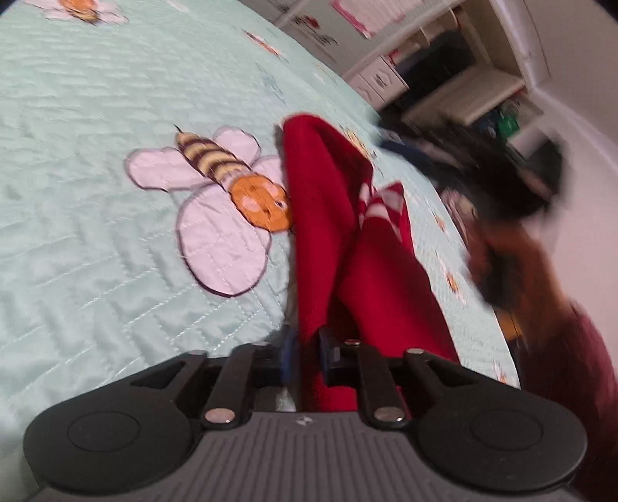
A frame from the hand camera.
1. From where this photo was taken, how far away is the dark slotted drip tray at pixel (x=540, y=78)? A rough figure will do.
no dark slotted drip tray visible
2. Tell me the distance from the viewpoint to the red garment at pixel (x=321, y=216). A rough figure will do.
23 cm
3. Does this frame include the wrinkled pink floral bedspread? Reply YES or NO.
NO
